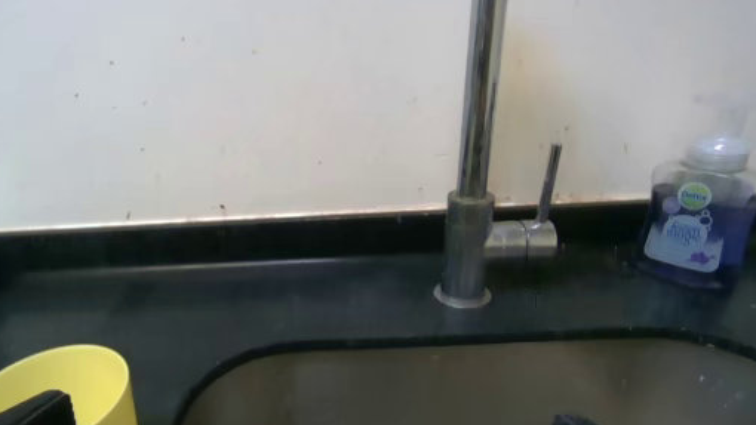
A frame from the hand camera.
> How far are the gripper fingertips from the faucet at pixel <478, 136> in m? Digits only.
0.311
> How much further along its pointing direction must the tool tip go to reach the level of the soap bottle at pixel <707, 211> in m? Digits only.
0.266
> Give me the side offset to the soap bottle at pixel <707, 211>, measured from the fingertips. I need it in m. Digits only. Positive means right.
0.275
